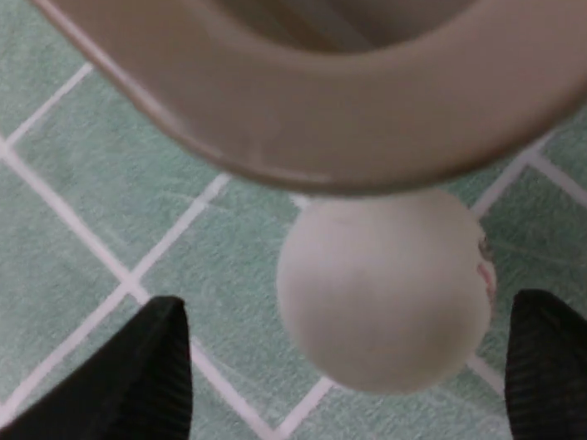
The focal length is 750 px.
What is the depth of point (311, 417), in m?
0.156
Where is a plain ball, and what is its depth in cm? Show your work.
Location: (384, 276)
Edge pixels: (279, 305), (495, 284)
Size in the image = sqrt((495 - 279)^2 + (305 - 284)^2) = 217 px
Physical size ≈ 3.9 cm
Distance = focal length * physical size / size in the image = 750 * 3.9 / 217 = 13.5 cm
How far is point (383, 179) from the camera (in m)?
0.076
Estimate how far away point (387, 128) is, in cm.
7.7
